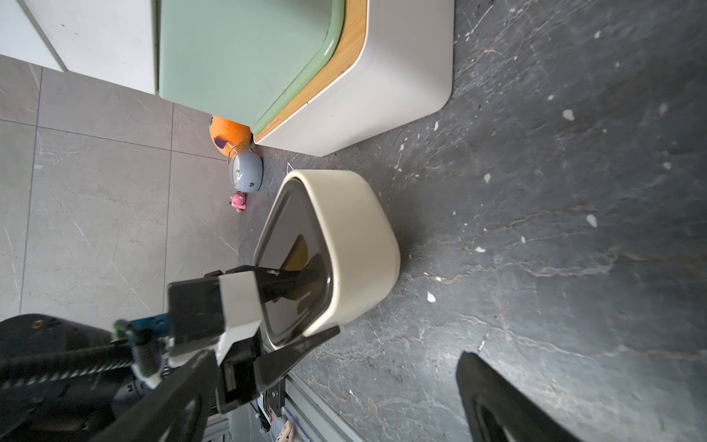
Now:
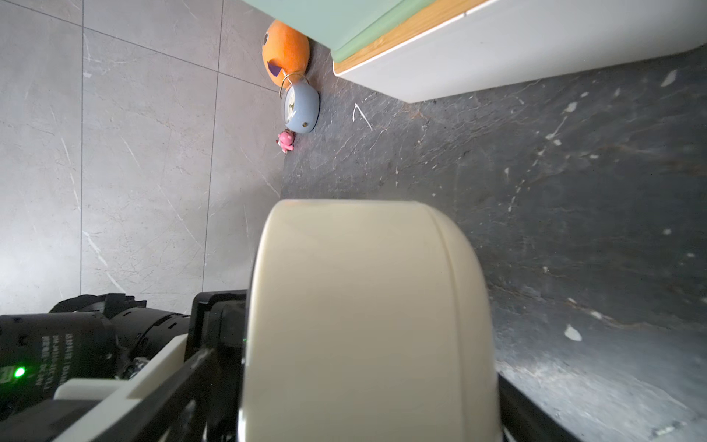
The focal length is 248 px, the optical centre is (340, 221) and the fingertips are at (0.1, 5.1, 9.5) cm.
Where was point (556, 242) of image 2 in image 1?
[411, 236]
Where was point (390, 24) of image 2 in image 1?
[277, 109]
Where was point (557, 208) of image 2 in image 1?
[407, 212]
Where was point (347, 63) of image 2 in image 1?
[260, 134]
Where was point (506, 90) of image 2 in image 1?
[371, 141]
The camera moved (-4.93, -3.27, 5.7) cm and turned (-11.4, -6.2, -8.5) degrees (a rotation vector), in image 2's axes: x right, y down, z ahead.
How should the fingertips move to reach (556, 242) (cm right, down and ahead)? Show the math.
Match in image 1: (411, 236)
Lens distortion: small
Corrected for the turn = (411, 236) rotated by (11.4, 6.2, 8.5) degrees = (442, 199)
Parallax in x = 442 - 556 = -114 px
Pixels from centre = 442 - 340 = 102 px
Depth = (focal length × move right - pixels from centre × move ahead) / parallax = (248 × (-4.93) - 102 × 5.7) / (-114) = (-1222.64 - 581.4) / (-114) = -1804.04 / (-114) = 15.8 cm
Right of the camera = (x - centre x) × depth / focal length = (556 - 340) × 15.8 / 248 = 13.8 cm
Down from the camera = (y - centre y) × depth / focal length = (242 - 221) × 15.8 / 248 = 1.3 cm
Offset = (right, down, depth) - fingertips = (13.8, 1.3, 15.8) - (0.1, 5.1, 9.5) = (13.7, -3.8, 6.3) cm
If I closed now, would that point be between the fingertips? no
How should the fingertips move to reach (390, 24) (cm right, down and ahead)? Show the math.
Match in image 1: (277, 109)
Lens distortion: small
Corrected for the turn = (277, 109) rotated by (11.4, 6.2, 8.5) degrees = (322, 39)
Parallax in x = 322 - 390 = -68 px
Pixels from centre = 322 - 340 = -18 px
Depth = (focal length × move right - pixels from centre × move ahead) / parallax = (248 × (-4.93) - (-18) × 5.7) / (-68) = (-1222.64 - (-102.6)) / (-68) = -1120.04 / (-68) = 16.5 cm
Right of the camera ≈ 3.4 cm
Down from the camera ≈ -12.2 cm
Offset = (right, down, depth) - fingertips = (3.4, -12.2, 16.5) - (0.1, 5.1, 9.5) = (3.3, -17.3, 7.0) cm
If I closed now, would that point be between the fingertips? no
